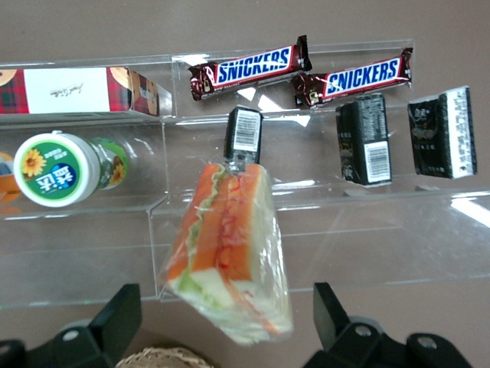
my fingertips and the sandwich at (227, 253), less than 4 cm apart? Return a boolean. True
